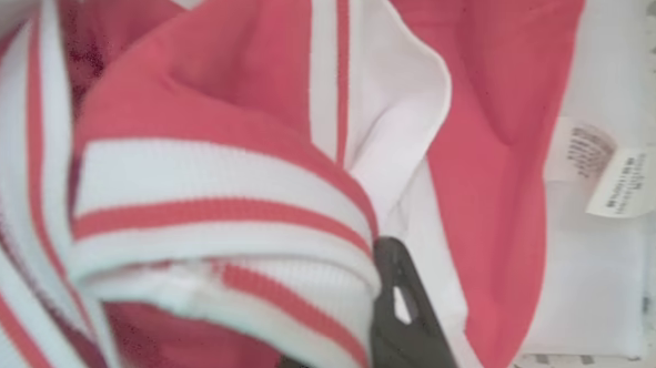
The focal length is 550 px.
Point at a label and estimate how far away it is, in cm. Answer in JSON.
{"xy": [626, 191], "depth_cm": 18.6}
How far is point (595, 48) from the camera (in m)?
0.174
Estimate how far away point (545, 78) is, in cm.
16.9
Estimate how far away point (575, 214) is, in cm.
19.2
